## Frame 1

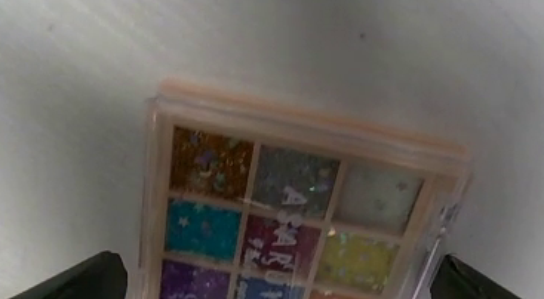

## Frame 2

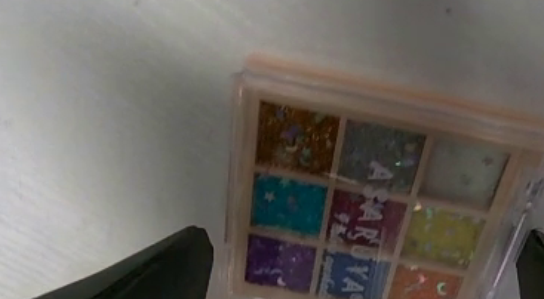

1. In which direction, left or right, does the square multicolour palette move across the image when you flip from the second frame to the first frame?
left
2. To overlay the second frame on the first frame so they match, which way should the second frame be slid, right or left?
left
